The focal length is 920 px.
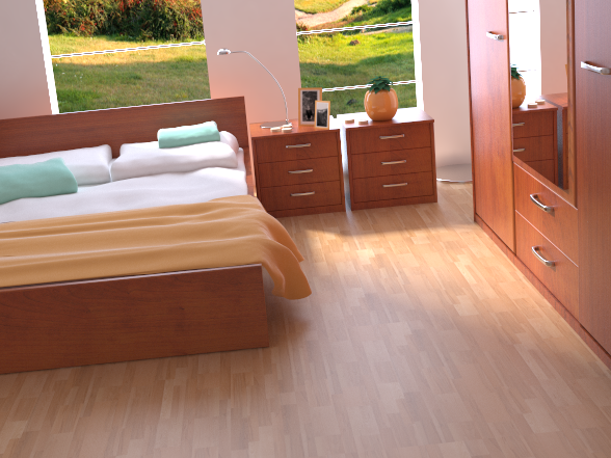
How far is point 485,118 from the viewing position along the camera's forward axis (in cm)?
393

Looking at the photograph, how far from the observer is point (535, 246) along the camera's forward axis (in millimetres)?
3427

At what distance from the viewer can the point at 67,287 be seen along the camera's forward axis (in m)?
3.05

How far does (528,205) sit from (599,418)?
1.09m

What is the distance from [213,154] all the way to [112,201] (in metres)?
0.63

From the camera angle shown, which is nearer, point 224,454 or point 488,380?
point 224,454

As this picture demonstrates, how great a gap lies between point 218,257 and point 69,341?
1.89 feet

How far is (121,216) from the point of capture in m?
3.62

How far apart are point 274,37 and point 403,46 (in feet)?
7.08

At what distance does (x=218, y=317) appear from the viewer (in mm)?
3124

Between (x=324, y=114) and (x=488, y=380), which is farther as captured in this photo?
(x=324, y=114)

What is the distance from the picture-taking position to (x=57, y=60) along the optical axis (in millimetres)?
6934

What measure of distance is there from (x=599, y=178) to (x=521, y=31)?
785 mm

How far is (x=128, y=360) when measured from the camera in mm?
3146

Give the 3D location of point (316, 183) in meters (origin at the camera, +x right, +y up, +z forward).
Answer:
(0.05, 0.23, 4.60)

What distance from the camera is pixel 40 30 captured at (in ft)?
16.2

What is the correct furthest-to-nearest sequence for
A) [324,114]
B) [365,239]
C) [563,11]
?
[324,114] > [365,239] > [563,11]

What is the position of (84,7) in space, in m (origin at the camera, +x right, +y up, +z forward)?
(-1.68, 1.69, 6.88)

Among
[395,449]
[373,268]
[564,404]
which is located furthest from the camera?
[373,268]

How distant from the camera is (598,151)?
2719 millimetres

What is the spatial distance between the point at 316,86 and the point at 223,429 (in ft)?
15.8

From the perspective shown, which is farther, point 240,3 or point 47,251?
point 240,3

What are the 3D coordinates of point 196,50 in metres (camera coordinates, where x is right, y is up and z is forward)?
(-0.85, 1.39, 7.08)
